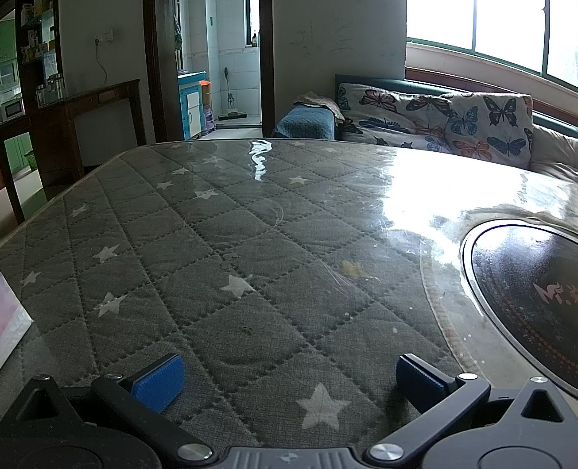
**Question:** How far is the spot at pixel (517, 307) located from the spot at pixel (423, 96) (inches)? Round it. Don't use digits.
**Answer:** Sixty-six inches

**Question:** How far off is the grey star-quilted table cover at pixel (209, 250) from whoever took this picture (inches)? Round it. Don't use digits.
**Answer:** Ten inches

